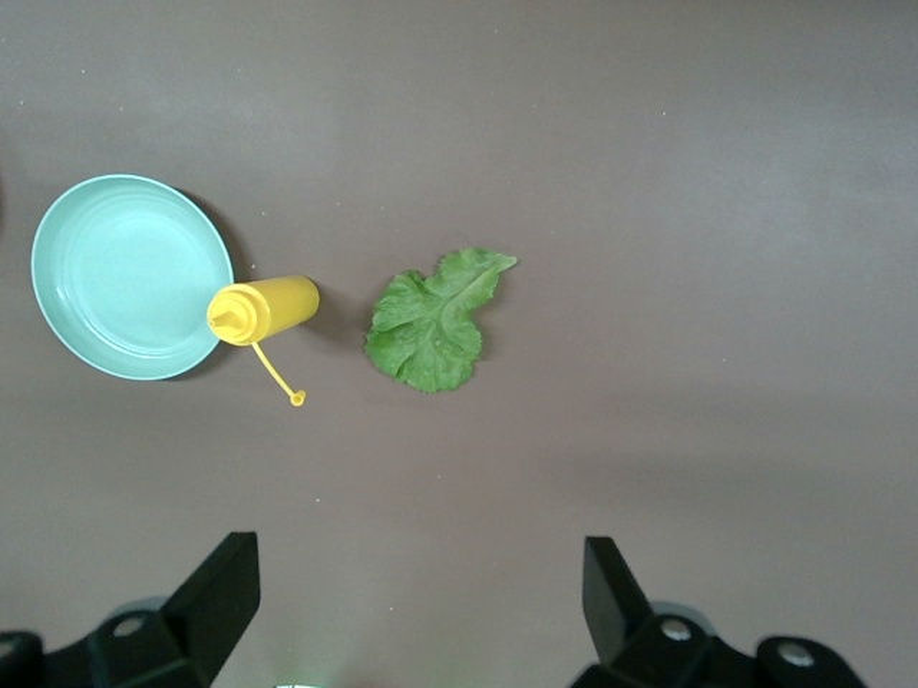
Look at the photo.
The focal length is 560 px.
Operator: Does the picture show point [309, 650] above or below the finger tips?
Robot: below
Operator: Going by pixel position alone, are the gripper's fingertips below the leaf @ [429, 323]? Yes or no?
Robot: yes
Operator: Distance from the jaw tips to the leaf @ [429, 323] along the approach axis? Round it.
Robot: about 0.39 meters
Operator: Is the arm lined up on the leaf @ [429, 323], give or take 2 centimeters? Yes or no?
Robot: no
